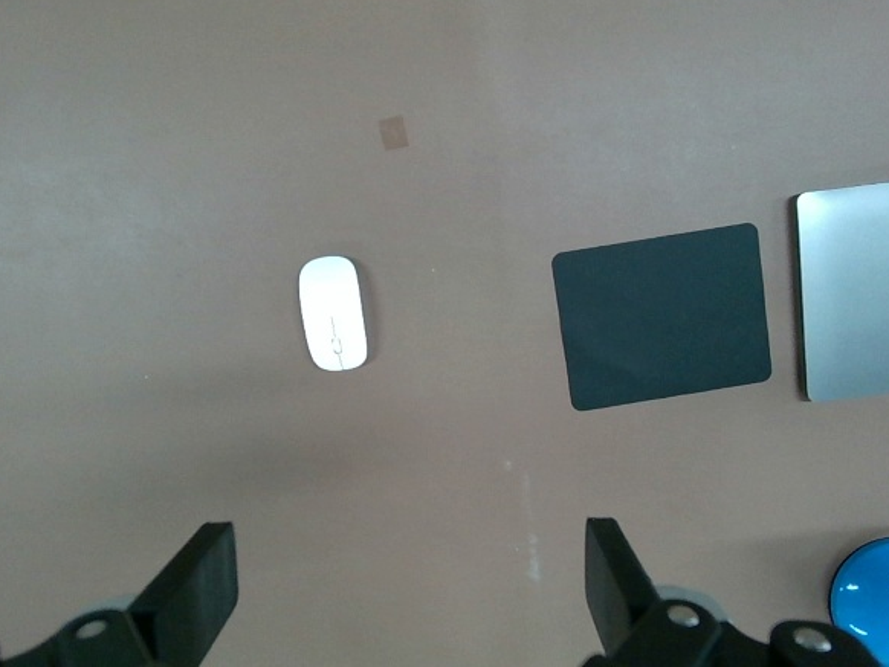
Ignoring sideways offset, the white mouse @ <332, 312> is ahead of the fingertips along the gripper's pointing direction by 41 cm.
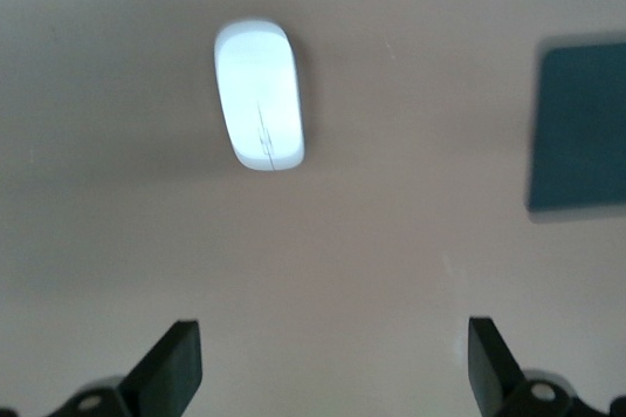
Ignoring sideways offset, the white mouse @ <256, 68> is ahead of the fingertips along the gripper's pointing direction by 18 cm.
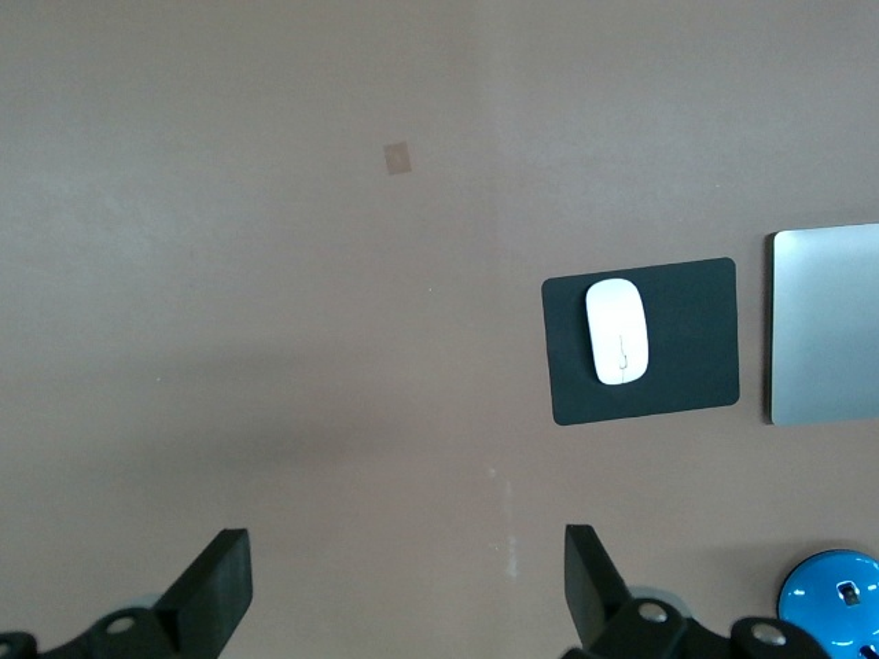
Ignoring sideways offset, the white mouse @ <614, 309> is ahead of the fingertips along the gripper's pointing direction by 39 cm.
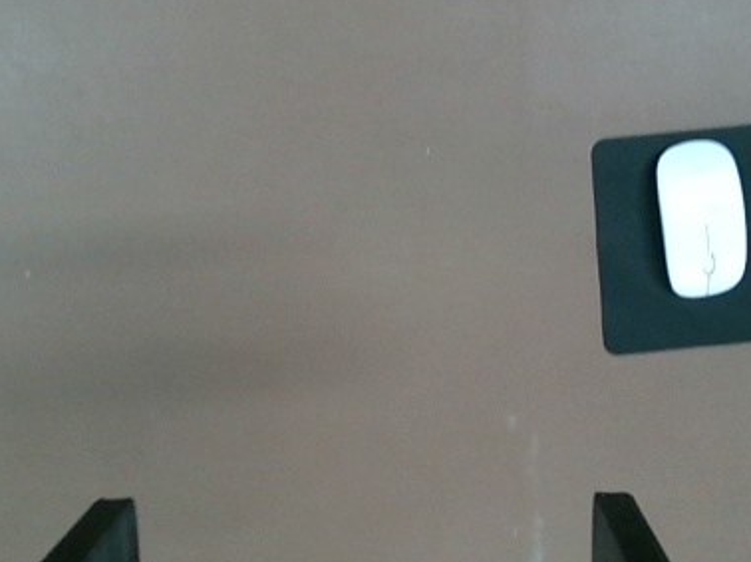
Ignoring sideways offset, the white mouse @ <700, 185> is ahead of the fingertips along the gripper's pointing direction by 38 cm.
